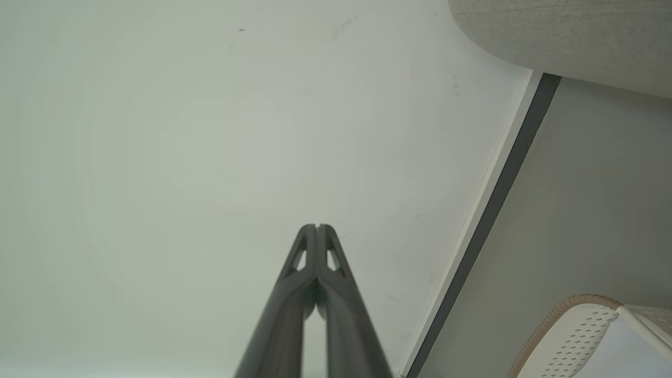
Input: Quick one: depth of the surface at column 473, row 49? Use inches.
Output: 20.5 inches
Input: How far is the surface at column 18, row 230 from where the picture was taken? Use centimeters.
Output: 56.4 centimeters
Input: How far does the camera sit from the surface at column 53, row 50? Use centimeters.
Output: 44.8 centimeters
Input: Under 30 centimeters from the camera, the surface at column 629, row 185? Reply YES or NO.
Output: NO
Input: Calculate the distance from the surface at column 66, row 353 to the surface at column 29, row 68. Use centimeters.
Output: 80.6 centimeters
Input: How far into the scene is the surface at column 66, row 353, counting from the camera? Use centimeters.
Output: 73.7 centimeters
